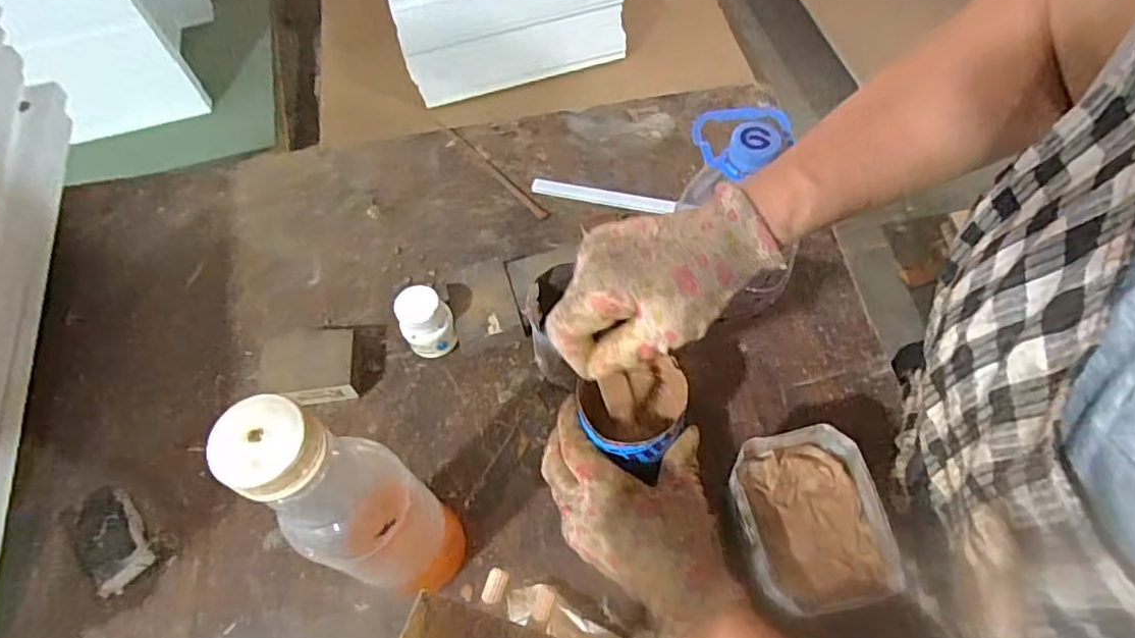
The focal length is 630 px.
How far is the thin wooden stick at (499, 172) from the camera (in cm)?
58.2
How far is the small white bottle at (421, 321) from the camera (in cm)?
48.0
